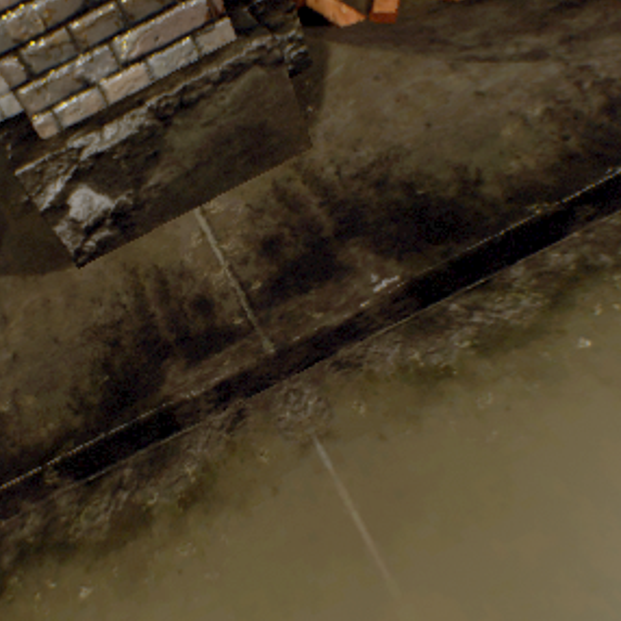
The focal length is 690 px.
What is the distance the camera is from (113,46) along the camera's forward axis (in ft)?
6.34

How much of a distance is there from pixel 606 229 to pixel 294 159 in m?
0.92

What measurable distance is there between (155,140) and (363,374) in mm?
924

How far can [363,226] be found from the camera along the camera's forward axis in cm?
203

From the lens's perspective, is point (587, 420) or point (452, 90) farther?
point (452, 90)

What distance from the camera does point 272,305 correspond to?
192cm

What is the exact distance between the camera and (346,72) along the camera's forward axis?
2393 mm

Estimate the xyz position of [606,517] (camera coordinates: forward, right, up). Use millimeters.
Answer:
(1459, 567, -408)

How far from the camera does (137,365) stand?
190 centimetres

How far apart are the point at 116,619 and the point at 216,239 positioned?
1112 mm

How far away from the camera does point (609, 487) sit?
150 centimetres

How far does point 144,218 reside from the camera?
7.15 ft

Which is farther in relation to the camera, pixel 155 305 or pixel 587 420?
pixel 155 305

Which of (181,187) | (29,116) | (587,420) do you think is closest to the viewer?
(587,420)

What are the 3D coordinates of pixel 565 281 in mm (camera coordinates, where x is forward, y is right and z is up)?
(1889, 634, 75)

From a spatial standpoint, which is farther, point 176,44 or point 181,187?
point 181,187

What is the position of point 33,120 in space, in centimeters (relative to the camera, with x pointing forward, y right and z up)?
(196, -83, 56)

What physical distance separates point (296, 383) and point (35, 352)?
814 millimetres

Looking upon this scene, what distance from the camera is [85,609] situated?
5.21 feet

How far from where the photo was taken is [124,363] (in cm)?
192

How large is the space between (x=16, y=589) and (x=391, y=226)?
139 centimetres

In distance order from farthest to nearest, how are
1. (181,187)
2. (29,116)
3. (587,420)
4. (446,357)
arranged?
1. (181,187)
2. (29,116)
3. (446,357)
4. (587,420)

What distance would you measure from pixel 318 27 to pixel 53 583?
2067 millimetres
